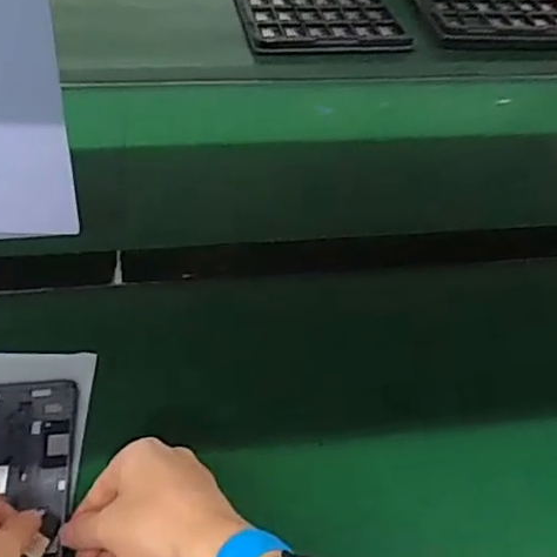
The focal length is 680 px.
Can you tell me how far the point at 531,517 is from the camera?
1.861ft

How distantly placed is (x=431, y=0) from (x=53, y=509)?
0.863m

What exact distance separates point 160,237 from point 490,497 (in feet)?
1.452

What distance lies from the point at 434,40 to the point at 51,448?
743 millimetres

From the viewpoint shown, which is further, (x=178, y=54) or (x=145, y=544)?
(x=178, y=54)

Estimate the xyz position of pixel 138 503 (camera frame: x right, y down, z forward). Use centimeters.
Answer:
(-8.0, 12.8, 39.2)

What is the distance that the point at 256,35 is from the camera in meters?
0.927

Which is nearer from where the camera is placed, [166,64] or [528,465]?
[528,465]

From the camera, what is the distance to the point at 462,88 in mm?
848

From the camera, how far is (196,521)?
36.9 centimetres

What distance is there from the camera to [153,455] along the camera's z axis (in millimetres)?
418

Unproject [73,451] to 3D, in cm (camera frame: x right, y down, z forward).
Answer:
(-14.6, 12.3, 49.1)

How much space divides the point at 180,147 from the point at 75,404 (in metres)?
0.362

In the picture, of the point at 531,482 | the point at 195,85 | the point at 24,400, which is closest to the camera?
the point at 24,400

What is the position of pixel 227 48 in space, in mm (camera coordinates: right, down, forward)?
(-68, -305, 900)

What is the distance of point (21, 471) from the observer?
0.478m

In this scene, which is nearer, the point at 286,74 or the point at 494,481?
the point at 494,481

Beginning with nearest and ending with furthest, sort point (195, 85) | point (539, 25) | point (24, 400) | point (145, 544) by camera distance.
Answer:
point (145, 544) → point (24, 400) → point (195, 85) → point (539, 25)

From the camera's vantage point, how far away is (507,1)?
1038 millimetres

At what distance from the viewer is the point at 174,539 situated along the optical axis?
1.171 ft

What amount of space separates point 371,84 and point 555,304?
34.5 cm

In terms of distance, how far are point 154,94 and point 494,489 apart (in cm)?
58.1

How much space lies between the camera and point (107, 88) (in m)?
0.818
